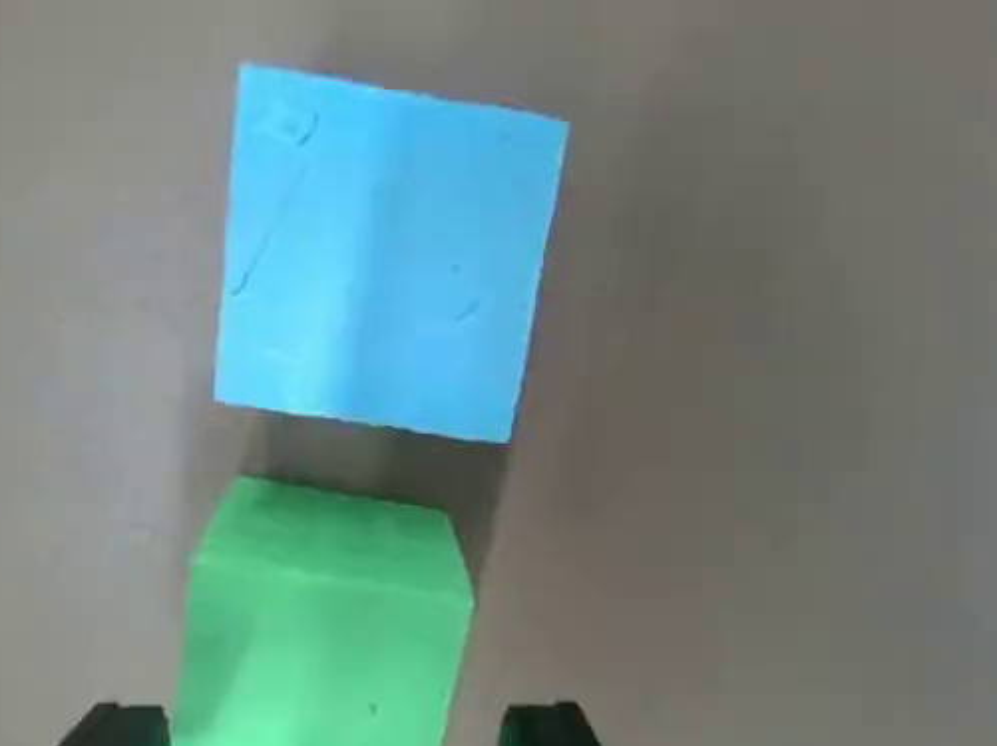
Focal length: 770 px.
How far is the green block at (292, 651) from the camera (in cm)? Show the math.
True size ~ 5.9 cm
Edges: (186, 634), (457, 679)
Size in the image = sqrt((457 - 186)**2 + (679 - 634)**2) = 275 px
Distance from the camera = focal length * true size / size in the image = 770 * 5.9 / 275 = 16.5 cm
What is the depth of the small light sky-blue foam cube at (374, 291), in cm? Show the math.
True size ~ 6.0 cm
Edges: (354, 421), (405, 93)
Size in the image = sqrt((405 - 354)**2 + (421 - 93)**2) = 332 px
Distance from the camera = focal length * true size / size in the image = 770 * 6.0 / 332 = 13.9 cm
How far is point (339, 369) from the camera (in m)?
0.148
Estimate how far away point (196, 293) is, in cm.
19.8
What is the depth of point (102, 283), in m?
0.197
